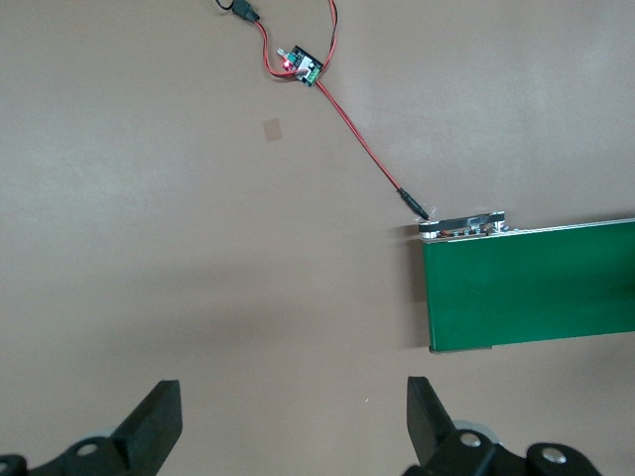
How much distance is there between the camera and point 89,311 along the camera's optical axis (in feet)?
1.963

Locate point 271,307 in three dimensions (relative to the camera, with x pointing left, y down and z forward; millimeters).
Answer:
(75, 100, 587)

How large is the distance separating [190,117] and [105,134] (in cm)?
13.1

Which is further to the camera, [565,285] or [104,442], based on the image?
[565,285]

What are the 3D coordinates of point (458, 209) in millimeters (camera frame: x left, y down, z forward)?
(-201, -47, 558)

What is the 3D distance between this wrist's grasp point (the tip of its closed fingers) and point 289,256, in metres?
0.415

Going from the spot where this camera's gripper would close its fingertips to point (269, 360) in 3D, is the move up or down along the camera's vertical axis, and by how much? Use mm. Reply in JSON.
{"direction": "down", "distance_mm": 122}

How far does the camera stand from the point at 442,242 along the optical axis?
1.630 feet

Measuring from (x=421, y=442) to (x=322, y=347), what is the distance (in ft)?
1.556

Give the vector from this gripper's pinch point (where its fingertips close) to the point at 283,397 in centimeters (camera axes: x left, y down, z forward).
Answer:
(4.9, 18.3, 44.2)

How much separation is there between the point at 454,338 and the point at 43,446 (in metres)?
0.683

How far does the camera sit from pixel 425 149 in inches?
21.57

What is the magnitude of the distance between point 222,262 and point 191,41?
319 mm

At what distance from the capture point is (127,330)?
0.600m

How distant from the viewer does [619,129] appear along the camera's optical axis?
21.06 inches

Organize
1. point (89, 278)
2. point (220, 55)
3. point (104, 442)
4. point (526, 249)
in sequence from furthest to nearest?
point (89, 278) → point (220, 55) → point (526, 249) → point (104, 442)

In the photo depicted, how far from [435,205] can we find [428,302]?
0.143 metres

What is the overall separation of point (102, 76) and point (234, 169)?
231 mm

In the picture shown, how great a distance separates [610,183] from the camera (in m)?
0.545

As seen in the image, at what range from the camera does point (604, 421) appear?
0.594m

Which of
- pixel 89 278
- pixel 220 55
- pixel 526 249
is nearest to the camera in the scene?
pixel 526 249

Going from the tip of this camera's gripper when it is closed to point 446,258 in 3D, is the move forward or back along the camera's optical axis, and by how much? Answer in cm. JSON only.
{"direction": "forward", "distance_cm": 33.6}

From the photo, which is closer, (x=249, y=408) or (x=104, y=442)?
(x=104, y=442)

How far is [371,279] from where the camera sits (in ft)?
1.891

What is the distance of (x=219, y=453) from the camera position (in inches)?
24.56

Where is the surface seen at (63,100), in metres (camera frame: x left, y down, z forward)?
(0.374, -0.207, 0.556)
